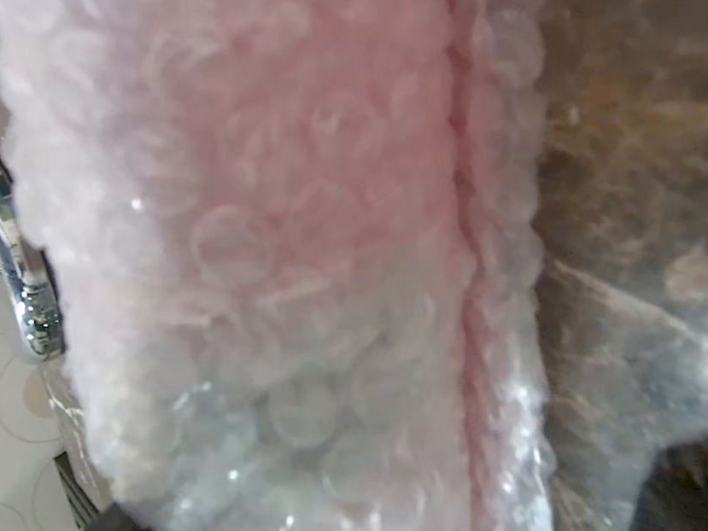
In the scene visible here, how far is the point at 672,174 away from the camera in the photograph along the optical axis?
0.075 metres

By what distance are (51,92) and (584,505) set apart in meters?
0.108

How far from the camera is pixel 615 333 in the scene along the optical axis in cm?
9.2

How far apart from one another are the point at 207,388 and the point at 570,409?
0.211 ft

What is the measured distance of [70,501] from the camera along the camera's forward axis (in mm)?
642

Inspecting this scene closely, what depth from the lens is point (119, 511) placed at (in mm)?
91

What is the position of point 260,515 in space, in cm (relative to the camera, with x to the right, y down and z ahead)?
(-1.3, 3.2, 8.9)

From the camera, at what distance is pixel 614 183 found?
0.269ft

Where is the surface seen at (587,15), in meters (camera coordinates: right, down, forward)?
(0.033, -0.033, 0.075)

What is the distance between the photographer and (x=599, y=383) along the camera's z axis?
0.321 ft

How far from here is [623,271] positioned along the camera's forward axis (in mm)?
86

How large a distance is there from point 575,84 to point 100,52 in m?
0.063

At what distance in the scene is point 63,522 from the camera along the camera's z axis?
2.132ft

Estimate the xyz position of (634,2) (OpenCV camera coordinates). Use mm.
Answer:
(38, -33, 70)

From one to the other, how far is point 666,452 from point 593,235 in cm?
3.5

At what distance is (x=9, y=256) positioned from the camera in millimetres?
378
